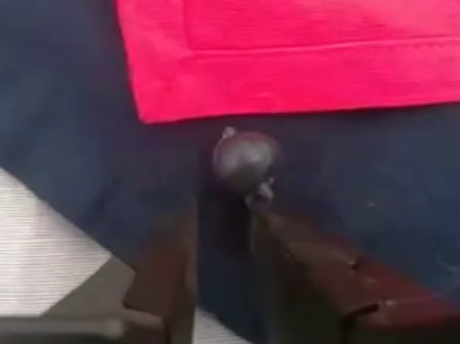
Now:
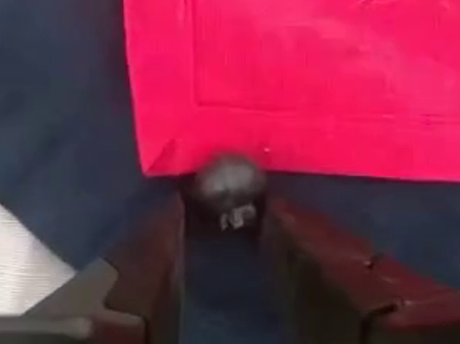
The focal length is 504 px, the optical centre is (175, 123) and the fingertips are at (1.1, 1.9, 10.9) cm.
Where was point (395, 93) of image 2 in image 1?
[379, 22]
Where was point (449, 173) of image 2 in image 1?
[444, 95]
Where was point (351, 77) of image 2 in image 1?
[335, 11]
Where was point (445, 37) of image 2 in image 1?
out of view
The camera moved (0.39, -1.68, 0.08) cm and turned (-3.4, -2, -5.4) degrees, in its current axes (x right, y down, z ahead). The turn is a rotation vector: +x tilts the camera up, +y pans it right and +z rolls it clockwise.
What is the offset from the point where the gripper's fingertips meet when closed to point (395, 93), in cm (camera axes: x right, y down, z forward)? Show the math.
In image 1: (379, 22)
Lens distortion: small
Without the rotation = (379, 22) rotated by (3.4, 2, 5.4) degrees = (413, 10)
Disparity in y = 10 - 93 = -83 px
Pixels from centre = 10 - 123 = -113 px
Depth = (focal length * move down - pixels from centre * move ahead) / disparity = (504 * (-1.68) - (-113) * 0.08) / (-83) = (-846.72 - (-9.04)) / (-83) = -837.68 / (-83) = 10.1 cm
Right of the camera = (x - centre x) * depth / focal length = (395 - 175) * 10.1 / 504 = 4.4 cm
Down from the camera = (y - centre y) * depth / focal length = (93 - 123) * 10.1 / 504 = -0.6 cm
From the fingertips = (right, down, depth) - fingertips = (4.4, -0.6, 10.1) - (1.1, 1.9, 10.9) = (3.3, -2.5, -0.8) cm
Is that point where the fingertips would close? no
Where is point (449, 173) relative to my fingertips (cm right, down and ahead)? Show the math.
In image 1: (444, 95)
Lens distortion: small
Without the rotation = (444, 95) rotated by (3.4, 2, 5.4) degrees = (471, 91)
Disparity in y = 91 - 173 = -82 px
Pixels from centre = 91 - 123 = -32 px
Depth = (focal length * move down - pixels from centre * move ahead) / disparity = (504 * (-1.68) - (-32) * 0.08) / (-82) = (-846.72 - (-2.56)) / (-82) = -844.16 / (-82) = 10.3 cm
Right of the camera = (x - centre x) * depth / focal length = (449 - 175) * 10.3 / 504 = 5.6 cm
Down from the camera = (y - centre y) * depth / focal length = (173 - 123) * 10.3 / 504 = 1.0 cm
From the fingertips = (right, down, depth) - fingertips = (5.6, 1.0, 10.3) - (1.1, 1.9, 10.9) = (4.5, -0.9, -0.6) cm
Is that point where the fingertips would close? maybe
